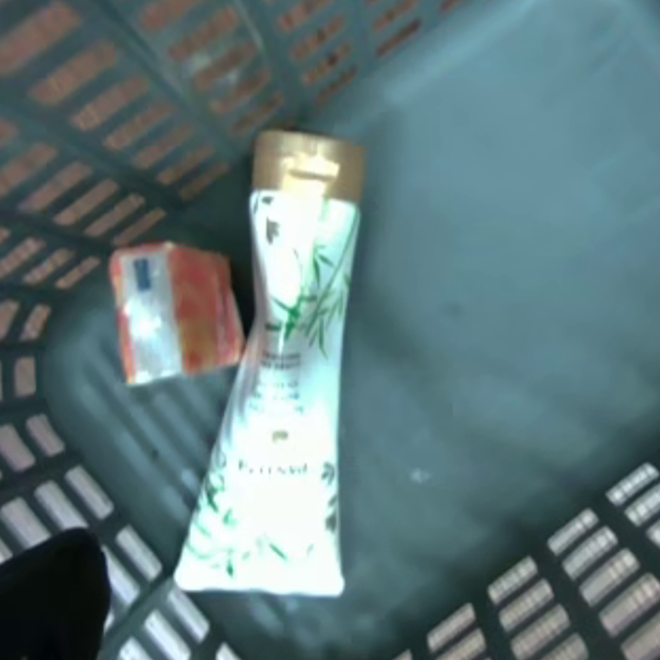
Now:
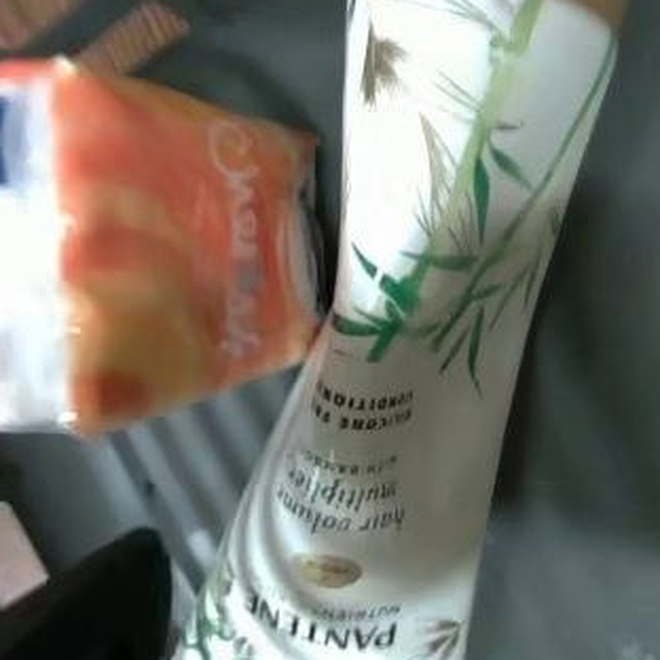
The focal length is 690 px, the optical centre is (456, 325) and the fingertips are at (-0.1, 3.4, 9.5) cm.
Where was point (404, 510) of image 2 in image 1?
[303, 405]
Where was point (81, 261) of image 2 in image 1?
[179, 313]
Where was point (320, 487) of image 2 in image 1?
[268, 397]
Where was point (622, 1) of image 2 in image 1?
[360, 196]
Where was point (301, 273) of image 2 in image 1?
[236, 317]
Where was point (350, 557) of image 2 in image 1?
[284, 429]
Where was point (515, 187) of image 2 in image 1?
[329, 268]
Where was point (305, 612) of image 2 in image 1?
[267, 460]
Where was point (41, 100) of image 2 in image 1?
[161, 258]
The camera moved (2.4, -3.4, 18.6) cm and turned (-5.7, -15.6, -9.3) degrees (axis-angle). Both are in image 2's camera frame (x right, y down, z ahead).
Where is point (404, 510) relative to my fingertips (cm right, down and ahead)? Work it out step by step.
Match in image 1: (303, 405)
Lens distortion: small
Without the rotation = (303, 405) rotated by (5.7, 15.6, 9.3) degrees = (488, 325)
Parallax in y = 325 − 510 = -185 px
Pixels from centre = 325 − 325 = 0 px
Depth = (focal length × move down − pixels from centre × move ahead) / parallax = (690 × (-3.4) − 0 × 18.6) / (-185) = (-2346 − 0) / (-185) = -2346 / (-185) = 12.7 cm
Right of the camera = (x − centre x) × depth / focal length = (404 − 456) × 12.7 / 690 = -1.0 cm
Down from the camera = (y − centre y) × depth / focal length = (510 − 325) × 12.7 / 690 = 3.4 cm
Offset = (right, down, depth) − fingertips = (-1.0, 3.4, 12.7) − (-0.1, 3.4, 9.5) = (-0.9, 0.0, 3.2) cm
Between the fingers? no
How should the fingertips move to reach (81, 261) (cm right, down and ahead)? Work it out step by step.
Match in image 1: (179, 313)
Lens distortion: small
Without the rotation = (179, 313) rotated by (5.7, 15.6, 9.3) degrees = (389, 219)
Parallax in x = 389 − 81 = 308 px
Pixels from centre = 389 − 456 = -67 px
Depth = (focal length × move right − pixels from centre × move ahead) / parallax = (690 × 2.4 − (-67) × 18.6) / 308 = (1656 − (-1246.2)) / 308 = 2902.2 / 308 = 9.4 cm
Right of the camera = (x − centre x) × depth / focal length = (81 − 456) × 9.4 / 690 = -5.1 cm
Down from the camera = (y − centre y) × depth / focal length = (261 − 325) × 9.4 / 690 = -0.9 cm
Offset = (right, down, depth) − fingertips = (-5.1, -0.9, 9.4) − (-0.1, 3.4, 9.5) = (-5.0, -4.3, -0.1) cm
Between the fingers? no
